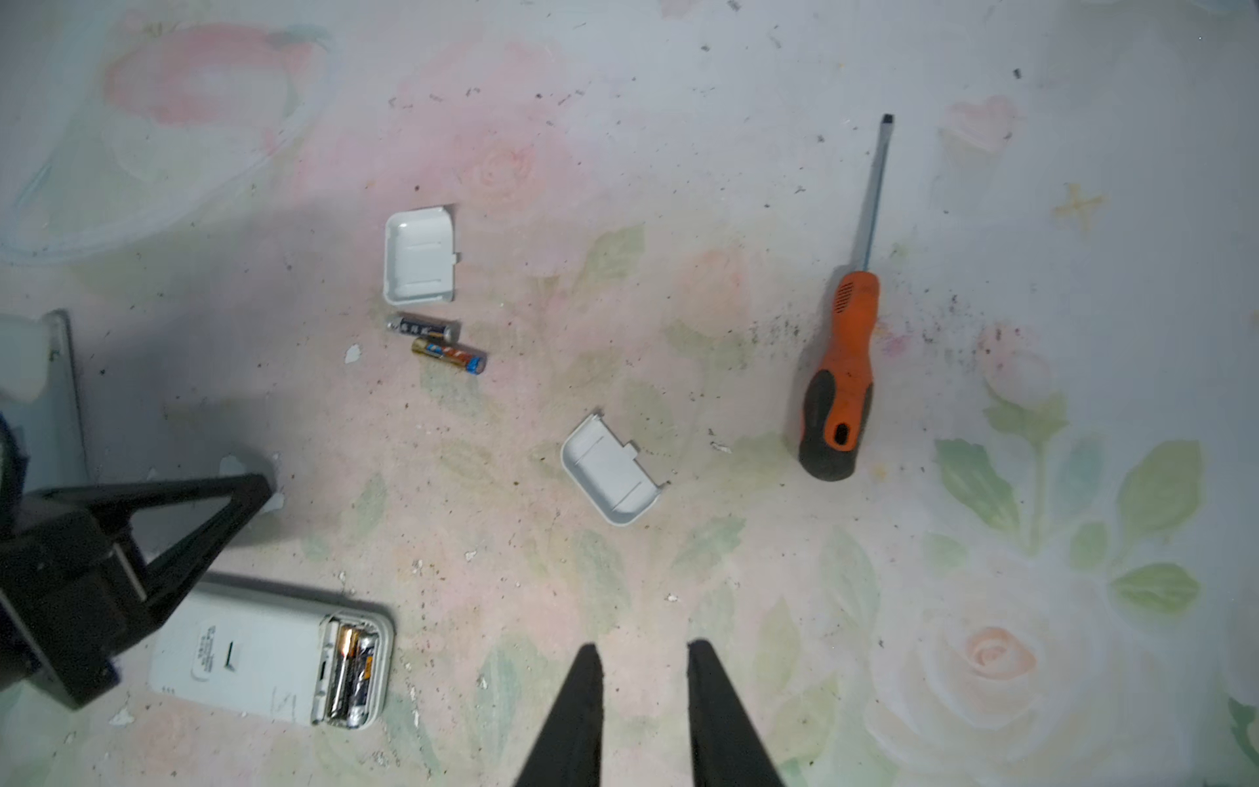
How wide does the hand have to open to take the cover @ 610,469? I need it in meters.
About 0.036 m, judging by the image.

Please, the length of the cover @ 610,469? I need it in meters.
Roughly 0.057 m.

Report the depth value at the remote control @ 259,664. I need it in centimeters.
23.8 cm.

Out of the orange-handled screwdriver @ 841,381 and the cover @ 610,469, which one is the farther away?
That's the cover.

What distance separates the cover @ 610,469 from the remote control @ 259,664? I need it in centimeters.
About 21.2 cm apart.

